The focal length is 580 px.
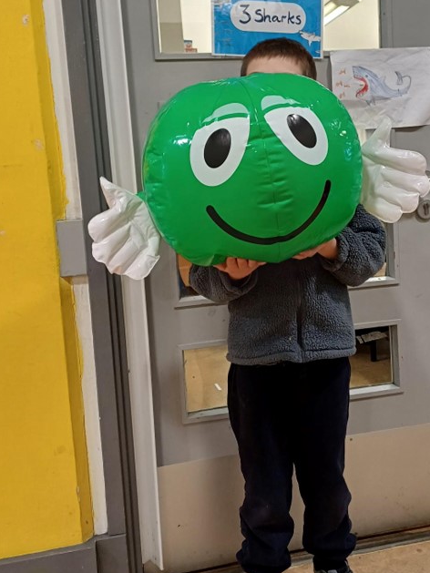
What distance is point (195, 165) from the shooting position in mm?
853

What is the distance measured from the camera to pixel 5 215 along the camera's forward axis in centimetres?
126

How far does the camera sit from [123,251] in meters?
0.98

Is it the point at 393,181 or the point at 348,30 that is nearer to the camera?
the point at 393,181

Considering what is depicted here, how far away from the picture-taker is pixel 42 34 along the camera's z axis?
1.21m

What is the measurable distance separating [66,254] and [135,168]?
254 mm

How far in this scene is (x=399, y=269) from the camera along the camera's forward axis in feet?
5.01

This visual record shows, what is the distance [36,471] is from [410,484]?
990 millimetres

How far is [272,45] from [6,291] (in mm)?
777

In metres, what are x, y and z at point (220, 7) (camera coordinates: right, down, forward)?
(0.01, -0.66, 1.32)

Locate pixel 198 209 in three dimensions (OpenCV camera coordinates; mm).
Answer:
(-25, -118, 870)

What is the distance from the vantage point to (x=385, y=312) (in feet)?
5.05

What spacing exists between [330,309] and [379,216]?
0.25 metres

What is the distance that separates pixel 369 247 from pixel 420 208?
460mm

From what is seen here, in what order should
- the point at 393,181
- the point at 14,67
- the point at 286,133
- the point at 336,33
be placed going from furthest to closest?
the point at 336,33 > the point at 14,67 > the point at 393,181 > the point at 286,133

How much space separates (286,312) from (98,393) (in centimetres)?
50

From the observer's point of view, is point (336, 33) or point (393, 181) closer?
point (393, 181)

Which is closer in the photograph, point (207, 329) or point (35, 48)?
point (35, 48)

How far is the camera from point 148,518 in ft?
4.94

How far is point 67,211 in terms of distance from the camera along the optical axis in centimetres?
130

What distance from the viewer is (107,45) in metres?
1.27

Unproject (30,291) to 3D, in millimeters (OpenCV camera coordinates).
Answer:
(-406, 10, 1297)

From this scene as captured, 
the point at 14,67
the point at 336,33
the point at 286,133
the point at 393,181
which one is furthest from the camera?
the point at 336,33
